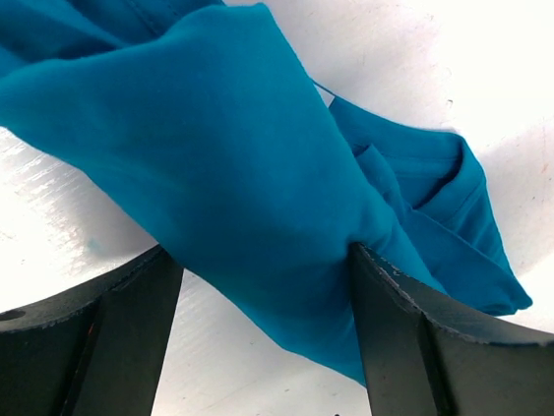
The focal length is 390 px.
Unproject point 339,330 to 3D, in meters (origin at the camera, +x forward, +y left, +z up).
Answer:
(0.154, -0.025, -0.049)

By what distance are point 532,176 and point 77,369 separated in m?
0.229

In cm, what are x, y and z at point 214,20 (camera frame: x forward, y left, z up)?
(10.5, 1.7, 5.2)

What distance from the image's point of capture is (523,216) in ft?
0.726

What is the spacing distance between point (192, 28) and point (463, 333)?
0.321ft

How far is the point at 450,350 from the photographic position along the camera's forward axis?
0.060m

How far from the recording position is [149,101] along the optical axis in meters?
0.103

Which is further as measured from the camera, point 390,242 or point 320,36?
point 390,242

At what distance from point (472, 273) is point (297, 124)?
150 mm

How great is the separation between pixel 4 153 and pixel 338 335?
0.442ft

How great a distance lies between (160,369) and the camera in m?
0.125

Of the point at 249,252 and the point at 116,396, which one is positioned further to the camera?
the point at 249,252

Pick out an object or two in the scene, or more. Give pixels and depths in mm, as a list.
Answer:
- teal t-shirt (221, 162): 114 mm
- table (478, 53): 162 mm

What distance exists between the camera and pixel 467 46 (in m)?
0.158

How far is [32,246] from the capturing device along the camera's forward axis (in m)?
0.137

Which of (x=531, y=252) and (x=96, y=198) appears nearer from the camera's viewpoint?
(x=96, y=198)

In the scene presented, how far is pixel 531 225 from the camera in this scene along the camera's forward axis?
228 mm

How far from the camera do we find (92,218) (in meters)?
0.140
